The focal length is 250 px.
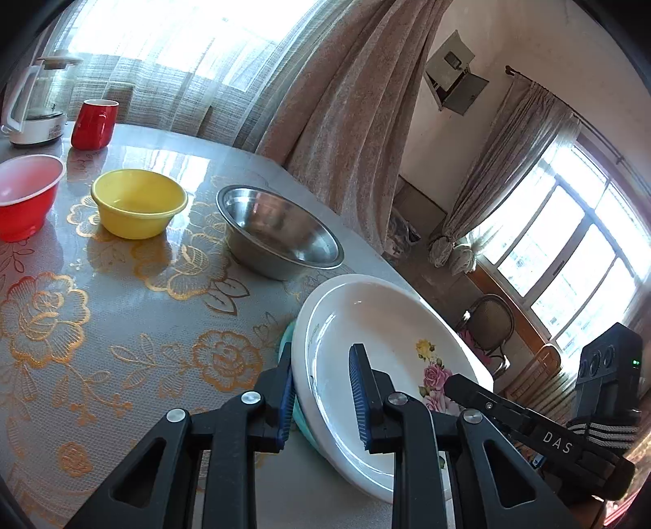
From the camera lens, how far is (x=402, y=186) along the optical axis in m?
2.257

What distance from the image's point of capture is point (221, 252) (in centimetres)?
27.4

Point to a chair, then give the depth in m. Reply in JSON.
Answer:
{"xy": [488, 322], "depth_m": 1.777}

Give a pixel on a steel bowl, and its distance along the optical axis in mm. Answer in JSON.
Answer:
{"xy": [281, 236], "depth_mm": 347}

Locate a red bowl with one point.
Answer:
(25, 195)

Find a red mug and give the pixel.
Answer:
(94, 124)

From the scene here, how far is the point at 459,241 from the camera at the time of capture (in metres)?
1.938

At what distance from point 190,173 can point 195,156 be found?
12.5 cm

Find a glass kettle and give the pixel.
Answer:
(37, 106)

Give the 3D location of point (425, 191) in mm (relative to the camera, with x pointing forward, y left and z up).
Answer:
(2115, -970, 876)

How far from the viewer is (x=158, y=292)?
0.596ft

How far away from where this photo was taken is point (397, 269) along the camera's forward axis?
2.285 m

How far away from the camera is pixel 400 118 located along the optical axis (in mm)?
1073

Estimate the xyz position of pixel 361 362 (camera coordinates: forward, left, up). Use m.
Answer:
(0.103, -0.016, -0.034)

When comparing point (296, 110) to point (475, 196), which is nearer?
point (296, 110)

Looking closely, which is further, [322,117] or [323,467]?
[322,117]

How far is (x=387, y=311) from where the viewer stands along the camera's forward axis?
17.9cm

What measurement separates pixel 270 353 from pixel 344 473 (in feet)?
0.484

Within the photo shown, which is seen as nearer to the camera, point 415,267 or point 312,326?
point 312,326

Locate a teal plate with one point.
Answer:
(288,331)

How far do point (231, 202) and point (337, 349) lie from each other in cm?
22.9

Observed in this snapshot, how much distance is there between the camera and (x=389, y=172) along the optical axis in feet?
4.332

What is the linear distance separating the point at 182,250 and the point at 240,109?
923 mm
